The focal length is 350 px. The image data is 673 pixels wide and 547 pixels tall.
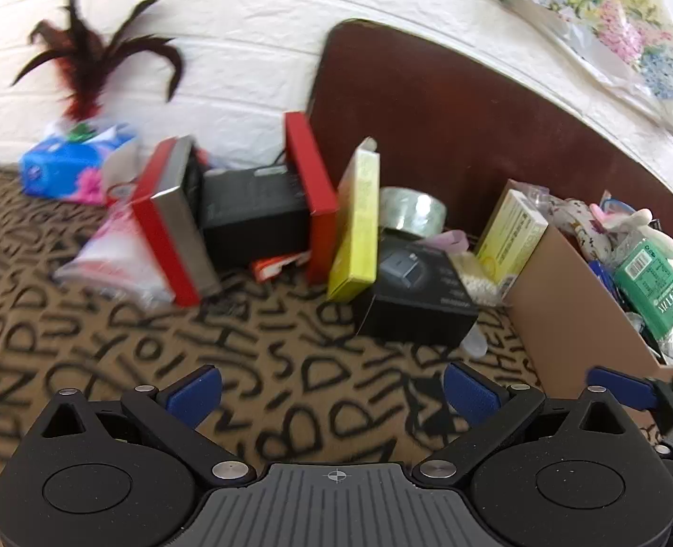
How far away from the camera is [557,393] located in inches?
10.80

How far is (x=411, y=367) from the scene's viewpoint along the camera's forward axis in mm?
276

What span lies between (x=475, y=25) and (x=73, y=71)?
1.568 ft

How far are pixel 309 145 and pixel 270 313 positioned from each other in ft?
0.473

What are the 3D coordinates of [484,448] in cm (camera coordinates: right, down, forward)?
(3.2, 3.7, 6.4)

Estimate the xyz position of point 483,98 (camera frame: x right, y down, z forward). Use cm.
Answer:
(17.9, -21.5, 36.6)

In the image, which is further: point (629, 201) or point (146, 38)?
point (629, 201)

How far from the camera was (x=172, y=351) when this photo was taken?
8.97 inches

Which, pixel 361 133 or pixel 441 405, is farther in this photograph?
pixel 361 133

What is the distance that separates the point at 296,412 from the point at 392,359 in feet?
0.304

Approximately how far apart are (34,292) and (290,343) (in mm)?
229

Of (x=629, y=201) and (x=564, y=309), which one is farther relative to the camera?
(x=629, y=201)

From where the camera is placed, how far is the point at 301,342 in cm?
26.8

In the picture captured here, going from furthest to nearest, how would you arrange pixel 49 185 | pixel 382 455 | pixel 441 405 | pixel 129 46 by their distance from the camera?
pixel 49 185 → pixel 129 46 → pixel 441 405 → pixel 382 455

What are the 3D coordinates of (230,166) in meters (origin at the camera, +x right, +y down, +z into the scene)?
(-0.132, -0.135, 0.415)

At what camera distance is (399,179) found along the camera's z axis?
433mm

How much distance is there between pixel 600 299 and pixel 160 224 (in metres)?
0.353

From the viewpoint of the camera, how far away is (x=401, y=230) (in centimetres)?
37.0

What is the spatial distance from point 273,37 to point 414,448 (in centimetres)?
42.5

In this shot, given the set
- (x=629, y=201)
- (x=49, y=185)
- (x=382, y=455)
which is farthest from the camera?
(x=629, y=201)

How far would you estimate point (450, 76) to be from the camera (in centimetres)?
35.3

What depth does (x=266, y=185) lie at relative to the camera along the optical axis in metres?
0.309

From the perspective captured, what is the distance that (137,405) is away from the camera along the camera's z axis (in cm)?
7.7
